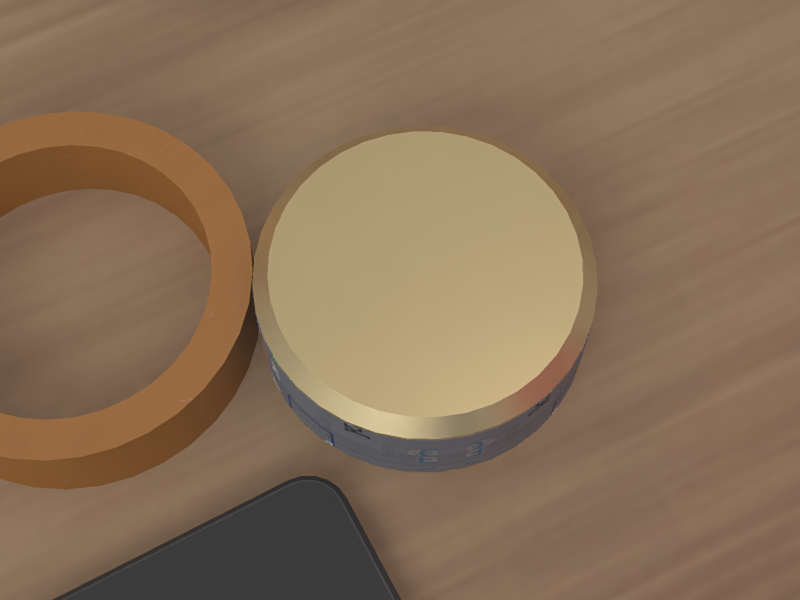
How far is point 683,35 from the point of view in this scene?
0.418 meters

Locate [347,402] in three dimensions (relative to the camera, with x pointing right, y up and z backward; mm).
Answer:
(-12, -24, -335)

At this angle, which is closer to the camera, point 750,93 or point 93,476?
point 93,476

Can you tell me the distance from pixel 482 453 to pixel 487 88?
11.4 centimetres

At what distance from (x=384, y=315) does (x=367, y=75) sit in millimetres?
97

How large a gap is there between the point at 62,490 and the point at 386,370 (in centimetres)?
9.1

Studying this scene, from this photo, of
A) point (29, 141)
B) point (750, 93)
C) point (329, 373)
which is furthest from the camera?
point (750, 93)

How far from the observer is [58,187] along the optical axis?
39.4cm

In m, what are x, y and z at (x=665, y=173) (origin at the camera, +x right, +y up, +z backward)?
(0.074, 0.035, -0.399)

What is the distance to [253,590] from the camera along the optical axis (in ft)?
1.127

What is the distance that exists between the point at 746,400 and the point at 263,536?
0.129 m

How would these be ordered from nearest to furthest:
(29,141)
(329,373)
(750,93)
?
(329,373)
(29,141)
(750,93)

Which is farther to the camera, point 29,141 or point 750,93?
point 750,93

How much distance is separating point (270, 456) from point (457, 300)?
6.5 cm

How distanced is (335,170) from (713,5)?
137 mm

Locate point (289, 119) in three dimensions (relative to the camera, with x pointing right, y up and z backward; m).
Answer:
(-0.031, 0.051, -0.406)

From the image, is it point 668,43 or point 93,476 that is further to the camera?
point 668,43

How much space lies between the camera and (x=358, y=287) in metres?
0.347

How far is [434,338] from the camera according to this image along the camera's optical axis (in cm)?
34.1

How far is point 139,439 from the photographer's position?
344 millimetres

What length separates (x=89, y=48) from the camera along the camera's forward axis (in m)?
0.416

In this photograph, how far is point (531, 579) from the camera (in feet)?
1.158

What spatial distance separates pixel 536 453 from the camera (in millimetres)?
366
